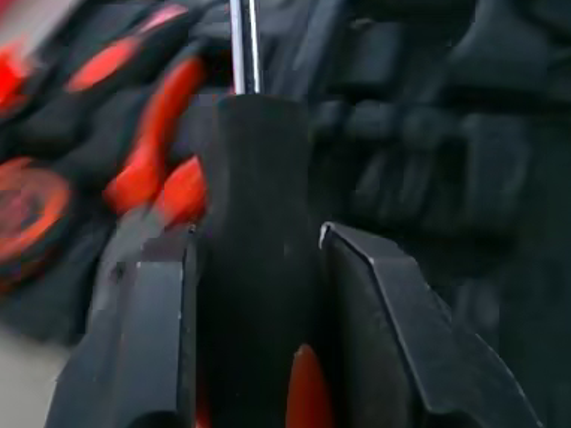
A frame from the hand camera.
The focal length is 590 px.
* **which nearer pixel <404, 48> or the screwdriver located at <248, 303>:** The screwdriver located at <248, 303>
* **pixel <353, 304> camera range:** 0.079 m
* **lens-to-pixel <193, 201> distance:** 0.217 m
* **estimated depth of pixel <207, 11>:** 0.303 m
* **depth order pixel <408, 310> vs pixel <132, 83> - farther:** Pixel <132, 83>
